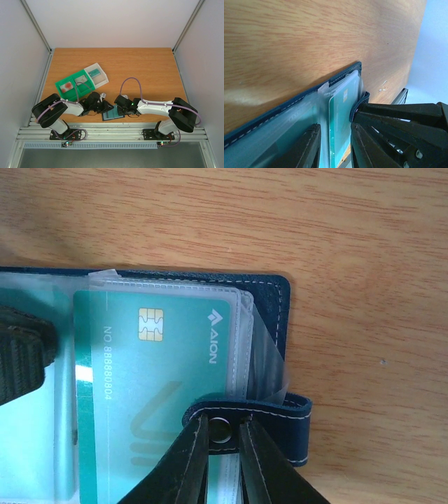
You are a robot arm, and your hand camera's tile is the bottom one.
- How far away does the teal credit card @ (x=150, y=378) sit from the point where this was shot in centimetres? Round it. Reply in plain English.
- 10 cm, roughly.
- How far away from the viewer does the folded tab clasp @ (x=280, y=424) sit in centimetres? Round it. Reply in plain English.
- Roughly 9 cm.
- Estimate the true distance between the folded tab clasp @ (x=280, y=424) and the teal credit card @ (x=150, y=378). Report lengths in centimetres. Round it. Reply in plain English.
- Roughly 5 cm.
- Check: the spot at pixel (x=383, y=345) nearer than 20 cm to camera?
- yes
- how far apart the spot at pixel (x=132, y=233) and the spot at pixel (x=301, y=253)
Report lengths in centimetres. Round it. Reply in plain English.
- Roughly 6 cm in a straight line.
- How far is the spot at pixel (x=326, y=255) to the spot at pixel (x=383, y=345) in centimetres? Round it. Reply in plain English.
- I'd say 4 cm.
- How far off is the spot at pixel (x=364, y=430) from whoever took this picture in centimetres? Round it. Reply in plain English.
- Close to 10 cm.
